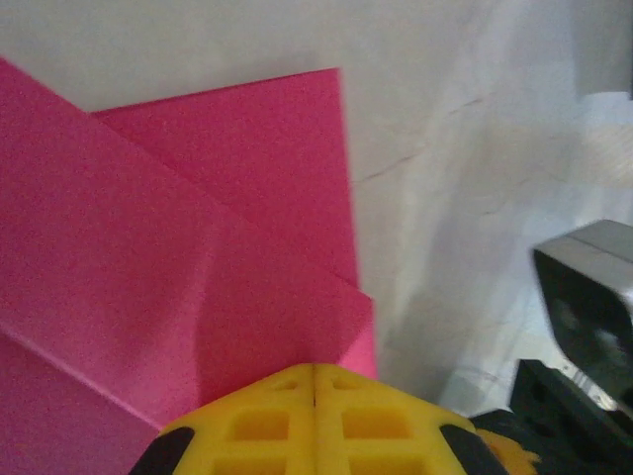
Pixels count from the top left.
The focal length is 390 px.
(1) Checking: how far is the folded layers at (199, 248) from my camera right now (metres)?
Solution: 0.070 metres, roughly.
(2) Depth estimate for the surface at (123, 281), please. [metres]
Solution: I'd estimate 0.062 metres.
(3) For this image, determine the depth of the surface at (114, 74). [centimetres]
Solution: The surface at (114, 74) sits about 5.4 centimetres away.
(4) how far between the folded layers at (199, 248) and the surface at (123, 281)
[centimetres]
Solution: About 1.4 centimetres, straight-line.
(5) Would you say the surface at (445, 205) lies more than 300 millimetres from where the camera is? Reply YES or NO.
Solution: NO
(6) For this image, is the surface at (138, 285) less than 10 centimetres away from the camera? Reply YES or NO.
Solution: YES
